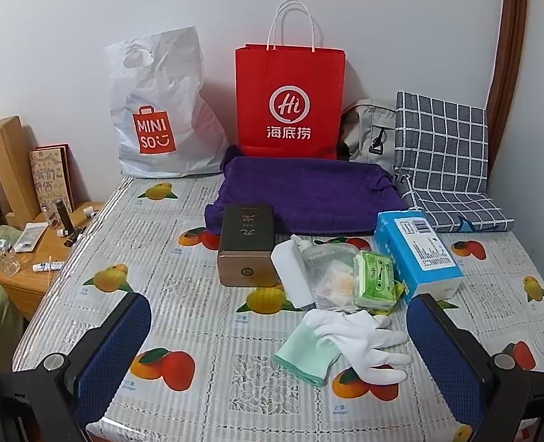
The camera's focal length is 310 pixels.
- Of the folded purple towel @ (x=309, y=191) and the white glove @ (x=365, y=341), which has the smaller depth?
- The white glove is closer.
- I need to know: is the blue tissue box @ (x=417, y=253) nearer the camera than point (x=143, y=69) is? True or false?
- true
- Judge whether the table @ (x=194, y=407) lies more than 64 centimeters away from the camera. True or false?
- false
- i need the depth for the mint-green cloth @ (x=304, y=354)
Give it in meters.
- Its depth is about 0.352 meters.
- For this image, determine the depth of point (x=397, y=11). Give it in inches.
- Close to 22.7 inches.
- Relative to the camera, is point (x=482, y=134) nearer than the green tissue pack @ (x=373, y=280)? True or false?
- false
